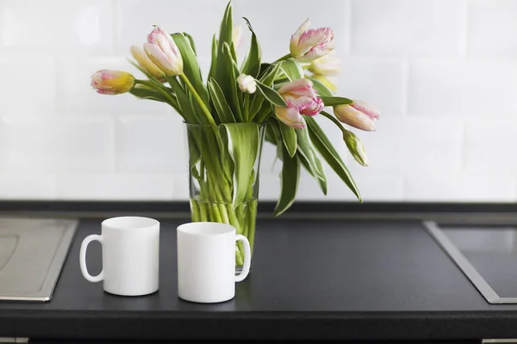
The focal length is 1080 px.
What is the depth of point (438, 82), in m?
1.827
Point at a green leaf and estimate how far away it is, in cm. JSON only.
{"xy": [330, 154], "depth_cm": 149.6}
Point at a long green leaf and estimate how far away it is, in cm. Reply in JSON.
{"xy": [242, 155], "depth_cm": 142.7}
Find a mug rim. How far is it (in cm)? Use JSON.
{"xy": [207, 225], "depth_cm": 144.7}
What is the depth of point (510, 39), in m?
1.822
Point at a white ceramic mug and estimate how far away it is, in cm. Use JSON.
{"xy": [208, 261], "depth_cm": 138.7}
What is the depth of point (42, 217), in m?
1.795
